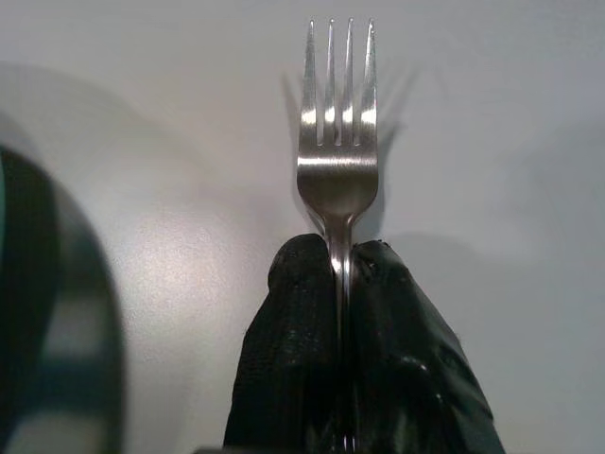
What's the depth to the fork near x=338, y=161? (Unit: centimeters) Answer: It's roughly 10.4 cm from the lens.
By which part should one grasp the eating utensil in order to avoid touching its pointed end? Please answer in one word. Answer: Handle
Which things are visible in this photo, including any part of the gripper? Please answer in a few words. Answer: A fork, black gripper fingers, a dark rounded object and a pale surface
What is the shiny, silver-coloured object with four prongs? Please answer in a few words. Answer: A metal fork
